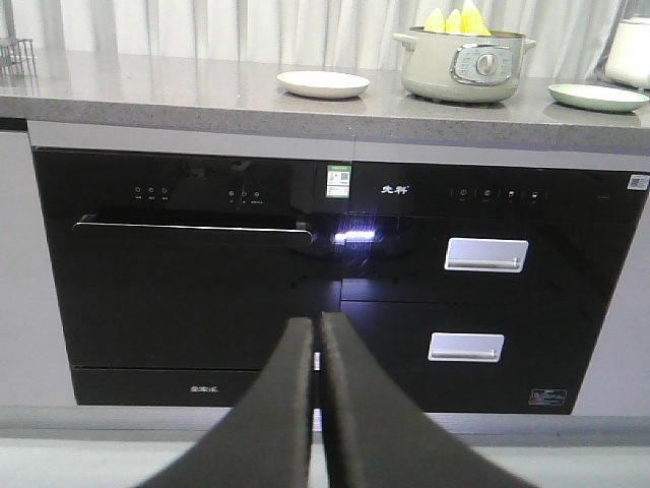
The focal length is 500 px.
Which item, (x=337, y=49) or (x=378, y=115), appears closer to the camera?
(x=378, y=115)

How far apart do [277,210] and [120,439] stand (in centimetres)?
71.1

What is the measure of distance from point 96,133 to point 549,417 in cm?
120.1

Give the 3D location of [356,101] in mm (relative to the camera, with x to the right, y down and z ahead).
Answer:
(86, -247, 1012)

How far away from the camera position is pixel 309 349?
98mm

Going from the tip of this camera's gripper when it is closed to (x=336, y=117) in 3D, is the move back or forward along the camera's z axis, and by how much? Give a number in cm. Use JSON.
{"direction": "forward", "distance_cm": 77.8}

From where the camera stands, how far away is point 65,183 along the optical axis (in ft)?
3.095

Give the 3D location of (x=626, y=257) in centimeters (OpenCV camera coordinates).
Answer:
(64.4, 6.9, 105.2)

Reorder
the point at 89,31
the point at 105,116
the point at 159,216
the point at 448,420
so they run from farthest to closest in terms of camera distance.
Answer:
the point at 89,31 > the point at 448,420 > the point at 159,216 > the point at 105,116

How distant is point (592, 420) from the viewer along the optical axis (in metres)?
1.253

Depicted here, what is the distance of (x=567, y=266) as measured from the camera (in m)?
1.060

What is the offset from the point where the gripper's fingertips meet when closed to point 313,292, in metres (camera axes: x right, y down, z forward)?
(-0.002, 0.114, 0.944)

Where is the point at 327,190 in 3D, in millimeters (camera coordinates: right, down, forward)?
(26, -64, 970)

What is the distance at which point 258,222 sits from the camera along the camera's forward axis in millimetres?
994

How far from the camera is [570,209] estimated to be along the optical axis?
0.994m

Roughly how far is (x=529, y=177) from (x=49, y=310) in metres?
1.003

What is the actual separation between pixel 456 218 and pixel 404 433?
97.5 centimetres

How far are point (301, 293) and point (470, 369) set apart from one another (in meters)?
0.449

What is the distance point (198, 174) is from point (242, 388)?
52.6 centimetres

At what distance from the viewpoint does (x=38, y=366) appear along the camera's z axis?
1120 mm

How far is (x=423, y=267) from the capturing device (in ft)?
3.443

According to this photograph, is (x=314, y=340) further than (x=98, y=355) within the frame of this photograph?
No

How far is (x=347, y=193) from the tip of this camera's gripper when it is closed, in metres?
0.859

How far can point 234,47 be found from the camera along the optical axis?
1.449 metres

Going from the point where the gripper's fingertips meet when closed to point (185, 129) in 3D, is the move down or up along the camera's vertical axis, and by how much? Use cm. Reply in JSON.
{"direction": "up", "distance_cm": 20.0}

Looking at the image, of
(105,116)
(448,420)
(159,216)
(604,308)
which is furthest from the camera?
(448,420)

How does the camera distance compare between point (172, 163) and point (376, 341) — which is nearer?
point (172, 163)
